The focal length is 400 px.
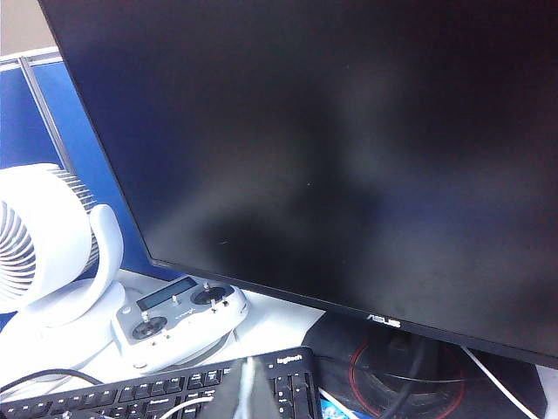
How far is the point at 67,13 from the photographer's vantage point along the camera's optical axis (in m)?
0.351

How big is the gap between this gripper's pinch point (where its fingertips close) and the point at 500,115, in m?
0.198

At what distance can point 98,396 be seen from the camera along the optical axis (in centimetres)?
47.5

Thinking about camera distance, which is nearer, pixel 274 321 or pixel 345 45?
pixel 345 45

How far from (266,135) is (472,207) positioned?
15.5cm

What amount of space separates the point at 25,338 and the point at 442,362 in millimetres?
626

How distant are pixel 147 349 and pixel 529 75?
0.480 meters

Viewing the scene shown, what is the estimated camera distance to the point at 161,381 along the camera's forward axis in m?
0.476

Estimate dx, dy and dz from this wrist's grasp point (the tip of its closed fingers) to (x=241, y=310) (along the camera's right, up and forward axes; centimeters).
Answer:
(-5.0, -10.3, 45.1)

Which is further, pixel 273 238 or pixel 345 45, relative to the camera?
pixel 273 238

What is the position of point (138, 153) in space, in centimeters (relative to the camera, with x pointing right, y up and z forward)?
(-14.8, 5.6, 40.4)

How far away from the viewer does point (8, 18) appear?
32.27 inches

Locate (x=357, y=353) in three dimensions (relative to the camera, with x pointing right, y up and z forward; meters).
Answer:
(0.088, -0.173, 0.472)

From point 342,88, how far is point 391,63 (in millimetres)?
35

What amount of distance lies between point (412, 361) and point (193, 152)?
291 millimetres

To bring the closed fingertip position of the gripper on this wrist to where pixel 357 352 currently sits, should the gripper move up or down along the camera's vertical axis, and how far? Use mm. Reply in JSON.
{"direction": "down", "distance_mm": 134}

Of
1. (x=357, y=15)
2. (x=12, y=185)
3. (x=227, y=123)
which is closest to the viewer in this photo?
(x=357, y=15)

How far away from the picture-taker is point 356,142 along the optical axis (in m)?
0.273

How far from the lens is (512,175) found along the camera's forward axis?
0.232 metres

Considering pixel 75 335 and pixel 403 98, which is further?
pixel 75 335

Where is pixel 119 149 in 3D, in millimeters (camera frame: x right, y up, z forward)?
(-173, 61, 418)

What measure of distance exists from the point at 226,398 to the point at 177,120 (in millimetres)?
304

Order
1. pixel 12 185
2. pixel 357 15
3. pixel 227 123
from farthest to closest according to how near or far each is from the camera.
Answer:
pixel 12 185, pixel 227 123, pixel 357 15

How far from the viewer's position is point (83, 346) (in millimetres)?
610

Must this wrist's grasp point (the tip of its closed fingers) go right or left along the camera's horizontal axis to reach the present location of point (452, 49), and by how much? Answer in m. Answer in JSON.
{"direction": "right", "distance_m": 0.100}

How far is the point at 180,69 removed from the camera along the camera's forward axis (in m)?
0.320

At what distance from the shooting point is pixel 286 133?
0.980 ft
